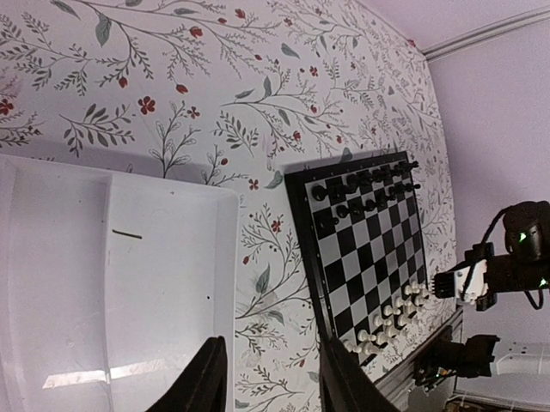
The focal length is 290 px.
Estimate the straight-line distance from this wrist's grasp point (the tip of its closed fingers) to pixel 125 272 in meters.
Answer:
0.164

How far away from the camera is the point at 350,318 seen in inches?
13.36

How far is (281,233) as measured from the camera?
0.309 meters

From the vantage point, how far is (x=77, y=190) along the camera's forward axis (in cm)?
19.1

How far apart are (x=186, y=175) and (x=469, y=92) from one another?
0.771 m

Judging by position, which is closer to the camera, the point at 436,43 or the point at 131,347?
the point at 131,347

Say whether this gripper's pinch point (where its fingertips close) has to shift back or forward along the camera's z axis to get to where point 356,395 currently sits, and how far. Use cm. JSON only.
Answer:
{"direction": "back", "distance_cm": 3.4}

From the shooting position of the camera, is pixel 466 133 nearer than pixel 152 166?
No

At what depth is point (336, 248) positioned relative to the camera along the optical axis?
1.096 feet

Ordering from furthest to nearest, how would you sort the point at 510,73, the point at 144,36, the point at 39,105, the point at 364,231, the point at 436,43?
the point at 436,43 → the point at 510,73 → the point at 364,231 → the point at 144,36 → the point at 39,105

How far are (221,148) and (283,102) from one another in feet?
0.343

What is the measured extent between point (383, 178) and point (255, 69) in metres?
0.235

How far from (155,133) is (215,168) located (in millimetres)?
65

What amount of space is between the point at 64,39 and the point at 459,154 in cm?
83.4

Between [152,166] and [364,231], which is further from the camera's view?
[364,231]

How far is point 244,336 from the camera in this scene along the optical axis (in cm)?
26.7

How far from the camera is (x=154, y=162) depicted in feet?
0.769

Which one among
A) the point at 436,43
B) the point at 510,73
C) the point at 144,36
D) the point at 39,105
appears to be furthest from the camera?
the point at 436,43

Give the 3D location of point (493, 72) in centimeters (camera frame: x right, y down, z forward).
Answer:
(58.8, -34.4, 57.4)

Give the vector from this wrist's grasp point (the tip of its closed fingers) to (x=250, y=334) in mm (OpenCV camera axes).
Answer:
(-22, 80, 178)

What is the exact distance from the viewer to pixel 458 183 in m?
0.667

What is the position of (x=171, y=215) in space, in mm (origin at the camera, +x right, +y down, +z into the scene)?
(-85, 12, 238)

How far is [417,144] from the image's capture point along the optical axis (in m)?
0.543

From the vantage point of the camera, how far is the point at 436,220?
567mm

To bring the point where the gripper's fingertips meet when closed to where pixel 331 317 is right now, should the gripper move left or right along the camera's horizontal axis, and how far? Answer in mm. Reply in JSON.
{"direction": "right", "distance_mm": 68}

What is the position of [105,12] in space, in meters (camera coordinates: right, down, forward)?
(-0.160, -0.181, 0.208)

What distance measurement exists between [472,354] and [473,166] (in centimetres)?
45.9
